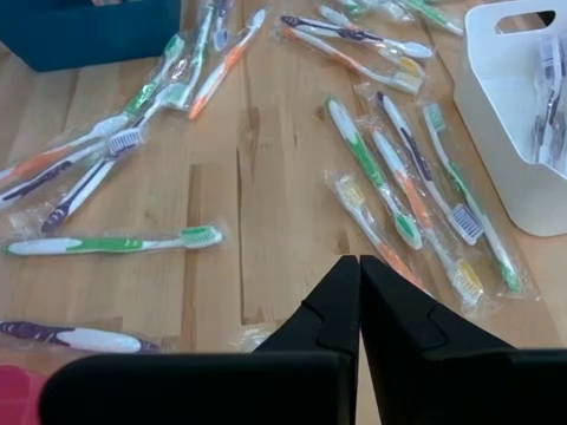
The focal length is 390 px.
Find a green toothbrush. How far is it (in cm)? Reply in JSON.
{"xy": [203, 236], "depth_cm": 30.0}
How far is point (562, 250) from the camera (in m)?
0.29
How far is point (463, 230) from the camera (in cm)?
29.1
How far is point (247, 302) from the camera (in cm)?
28.3
